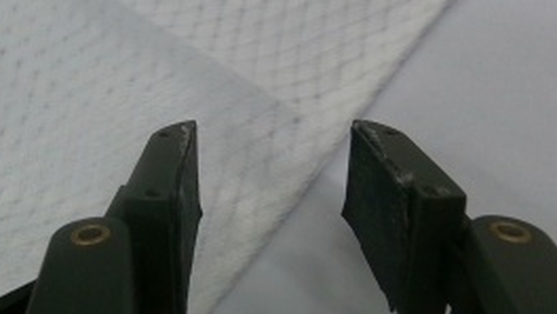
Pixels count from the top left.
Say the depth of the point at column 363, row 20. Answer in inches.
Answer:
6.0
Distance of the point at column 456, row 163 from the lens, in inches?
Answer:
5.0
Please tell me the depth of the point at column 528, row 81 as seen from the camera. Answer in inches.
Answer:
5.4
